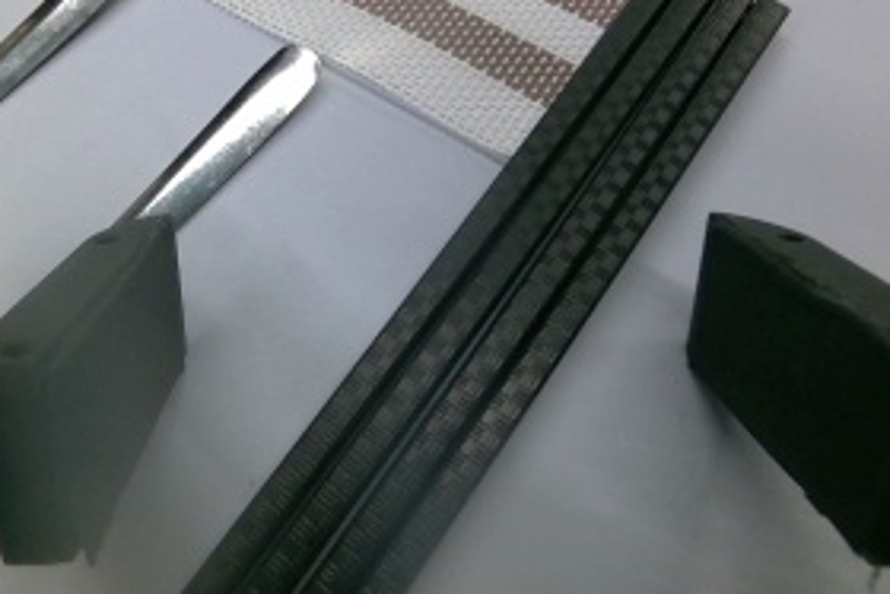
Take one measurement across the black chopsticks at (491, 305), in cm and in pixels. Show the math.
Real size ≈ 2.3 cm
Edges: (432, 260), (561, 358)
Apparent size = √((561 − 432)² + (358 − 260)²) = 162 px
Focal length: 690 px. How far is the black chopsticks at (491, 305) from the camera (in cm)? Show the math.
Depth = focal length × real size ÷ apparent size = 690 × 2.3 ÷ 162 = 9.8 cm
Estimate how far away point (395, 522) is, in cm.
8.8
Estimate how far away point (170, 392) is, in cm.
9.7
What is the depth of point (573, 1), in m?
0.134
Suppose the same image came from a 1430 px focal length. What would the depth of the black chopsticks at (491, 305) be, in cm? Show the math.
Depth = focal length × real size ÷ apparent size = 1430 × 2.3 ÷ 162 = 20.3 cm
